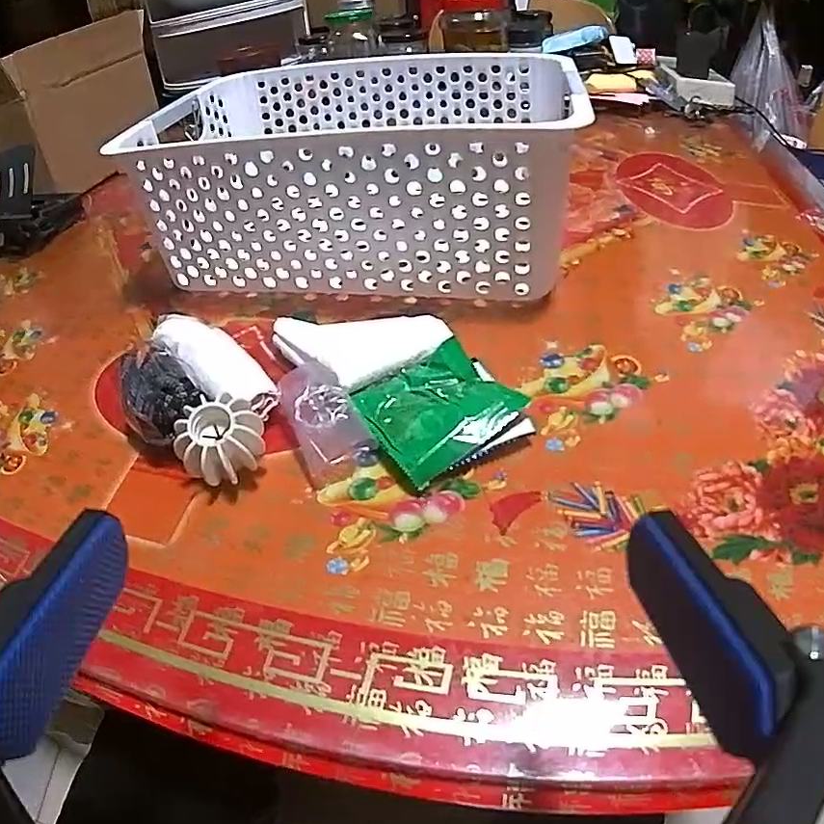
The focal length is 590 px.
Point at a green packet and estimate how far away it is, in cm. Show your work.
Pixel: (434, 412)
Opposite edges: (381, 445), (482, 378)
Size in the image = sqrt((482 - 381)^2 + (445 - 378)^2) = 121 px
True size: about 6.1 cm
Depth = focal length * true size / size in the image = 590 * 6.1 / 121 = 29.7 cm
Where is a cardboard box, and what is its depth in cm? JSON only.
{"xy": [65, 94], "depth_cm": 58.5}
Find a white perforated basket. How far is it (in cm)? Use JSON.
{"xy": [391, 176], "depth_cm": 31.1}
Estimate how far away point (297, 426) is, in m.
0.280
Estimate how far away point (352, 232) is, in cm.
33.8
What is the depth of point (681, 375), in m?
0.300
